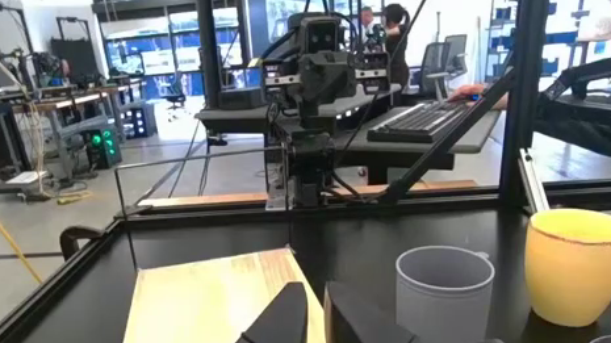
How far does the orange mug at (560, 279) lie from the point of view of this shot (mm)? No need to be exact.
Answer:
412 mm
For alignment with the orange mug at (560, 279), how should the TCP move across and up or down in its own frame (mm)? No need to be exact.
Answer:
266 mm to the right, then 130 mm down
